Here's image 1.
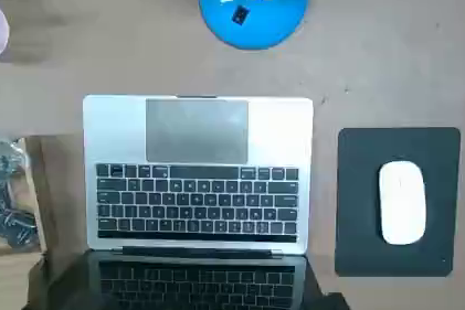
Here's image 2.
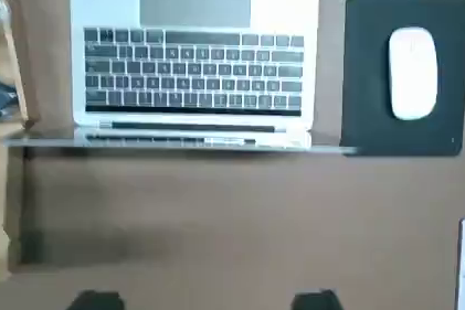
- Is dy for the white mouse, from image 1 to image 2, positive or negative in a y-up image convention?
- positive
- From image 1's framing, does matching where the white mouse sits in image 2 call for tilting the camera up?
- no
